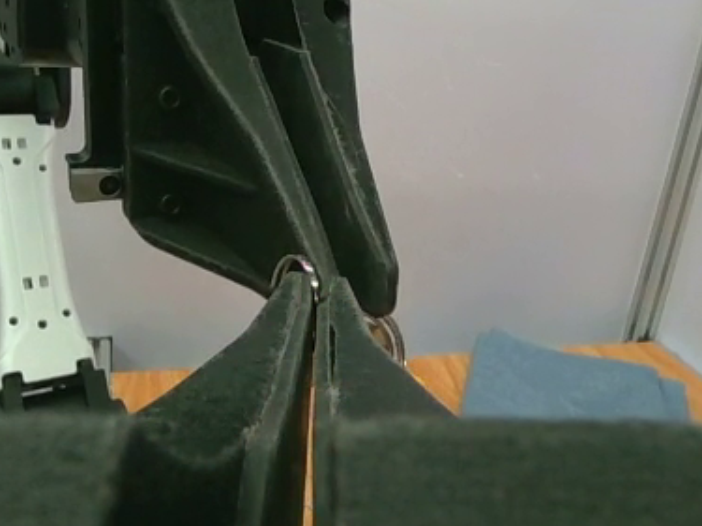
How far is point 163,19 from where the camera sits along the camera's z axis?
0.18m

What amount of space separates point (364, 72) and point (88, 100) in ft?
2.06

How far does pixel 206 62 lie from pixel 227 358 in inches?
3.56

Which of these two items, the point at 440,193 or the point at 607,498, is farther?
the point at 440,193

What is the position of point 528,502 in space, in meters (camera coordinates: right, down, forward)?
(0.008, 0.010, 0.032)

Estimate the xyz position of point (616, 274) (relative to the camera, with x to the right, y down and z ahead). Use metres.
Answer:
(0.371, 0.015, 1.022)

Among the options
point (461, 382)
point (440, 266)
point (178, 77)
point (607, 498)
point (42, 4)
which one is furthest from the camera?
point (440, 266)

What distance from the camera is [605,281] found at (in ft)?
3.35

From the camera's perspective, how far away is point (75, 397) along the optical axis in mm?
493

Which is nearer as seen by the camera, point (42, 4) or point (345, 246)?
point (345, 246)

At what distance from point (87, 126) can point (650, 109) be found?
87.6 cm

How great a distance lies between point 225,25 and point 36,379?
0.38m

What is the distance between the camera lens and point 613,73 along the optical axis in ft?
2.92

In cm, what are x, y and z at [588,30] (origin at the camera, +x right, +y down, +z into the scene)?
(28.7, -28.0, 85.7)

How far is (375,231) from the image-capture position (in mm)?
167

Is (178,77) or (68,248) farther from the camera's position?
(68,248)

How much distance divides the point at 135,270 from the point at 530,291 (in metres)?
0.51

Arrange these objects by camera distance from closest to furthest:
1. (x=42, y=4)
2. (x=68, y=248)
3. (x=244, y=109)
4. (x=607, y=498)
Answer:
(x=607, y=498) < (x=244, y=109) < (x=42, y=4) < (x=68, y=248)

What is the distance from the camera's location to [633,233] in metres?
1.00

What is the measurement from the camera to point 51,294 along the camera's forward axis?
1.653ft

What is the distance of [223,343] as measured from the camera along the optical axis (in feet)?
2.89

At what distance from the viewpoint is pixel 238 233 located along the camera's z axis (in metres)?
0.18

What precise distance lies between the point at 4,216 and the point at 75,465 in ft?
1.71
